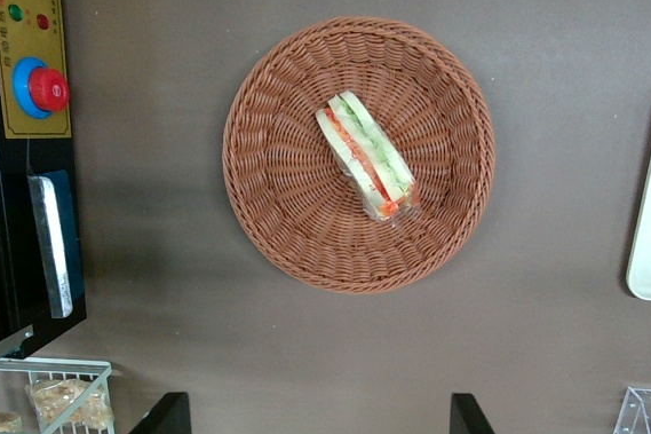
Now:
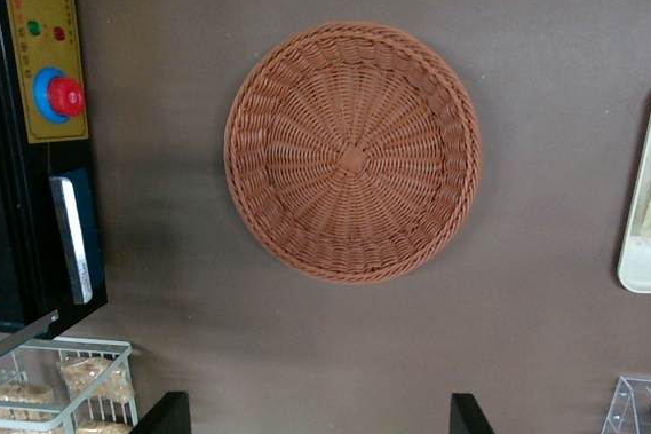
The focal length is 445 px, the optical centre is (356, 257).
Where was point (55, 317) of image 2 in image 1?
[29, 334]
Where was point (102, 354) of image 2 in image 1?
[78, 375]
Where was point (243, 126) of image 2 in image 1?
[243, 125]
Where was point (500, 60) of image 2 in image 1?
[510, 62]
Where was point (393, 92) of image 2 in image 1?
[401, 92]
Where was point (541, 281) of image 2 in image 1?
[550, 289]
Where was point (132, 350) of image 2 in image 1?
[112, 371]
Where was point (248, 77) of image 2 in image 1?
[252, 72]
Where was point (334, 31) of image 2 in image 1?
[344, 26]
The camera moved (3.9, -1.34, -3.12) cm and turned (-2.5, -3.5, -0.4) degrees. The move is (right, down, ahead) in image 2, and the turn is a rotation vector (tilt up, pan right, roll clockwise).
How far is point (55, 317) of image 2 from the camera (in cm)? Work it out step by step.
In image 1: (29, 334)
Lens distortion: small
Corrected for the turn = (29, 334) rotated by (2.5, 3.5, 0.4) degrees = (71, 309)
Shift in x = 71 − 55 = 16 px
Pixels from centre = 71 − 356 = -285 px
Depth = (focal length × move right − pixels from centre × move ahead) / shift = (445 × 3.9 − (-285) × (-3.12)) / 16 = (1735.5 − 889.2) / 16 = 846.3 / 16 = 52.9 cm
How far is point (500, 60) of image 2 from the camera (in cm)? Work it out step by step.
In image 1: (510, 62)
Lens distortion: small
Corrected for the turn = (510, 62) rotated by (2.5, 3.5, 0.4) degrees = (546, 35)
Shift in x = 546 − 500 = 46 px
Pixels from centre = 546 − 356 = 190 px
Depth = (focal length × move right − pixels from centre × move ahead) / shift = (445 × 3.9 − 190 × (-3.12)) / 46 = (1735.5 − (-592.8)) / 46 = 2328.3 / 46 = 50.6 cm
